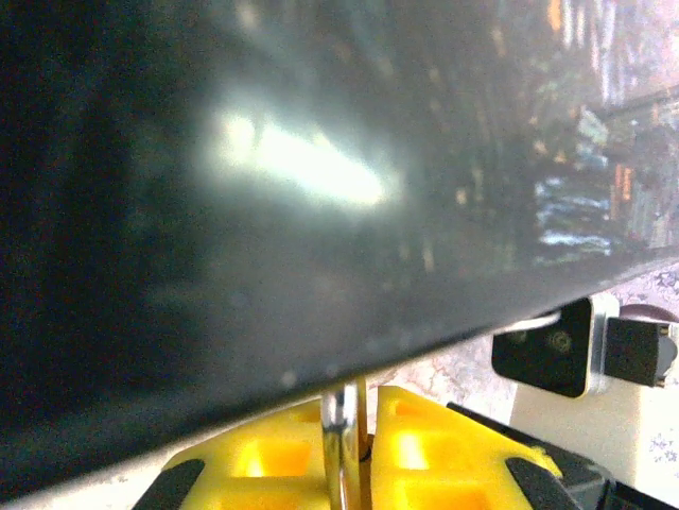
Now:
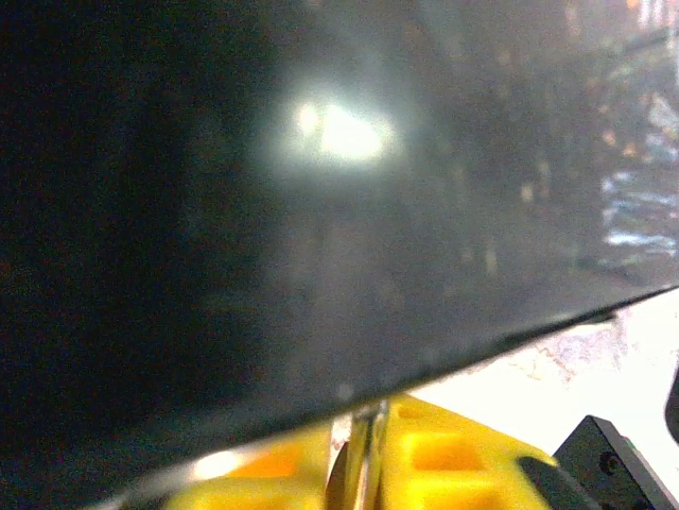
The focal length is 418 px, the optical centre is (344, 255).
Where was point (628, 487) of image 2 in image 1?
moved
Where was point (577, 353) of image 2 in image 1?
[472, 373]
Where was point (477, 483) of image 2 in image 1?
on the gripper
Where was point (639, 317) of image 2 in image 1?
hidden
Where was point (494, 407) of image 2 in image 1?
hidden
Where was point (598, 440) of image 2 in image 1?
moved
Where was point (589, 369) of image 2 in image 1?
[482, 388]
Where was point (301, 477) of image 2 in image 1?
on the gripper
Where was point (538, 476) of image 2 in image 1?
on the gripper
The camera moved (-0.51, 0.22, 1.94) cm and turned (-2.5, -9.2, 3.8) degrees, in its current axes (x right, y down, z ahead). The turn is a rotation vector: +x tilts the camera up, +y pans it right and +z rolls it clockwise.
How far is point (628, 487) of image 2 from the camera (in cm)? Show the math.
Match in image 1: it moved, so can't triangulate
Depth: about 12.1 cm
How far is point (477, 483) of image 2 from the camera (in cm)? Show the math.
Match in image 1: it moves with the camera, so can't triangulate
Depth: about 5.6 cm
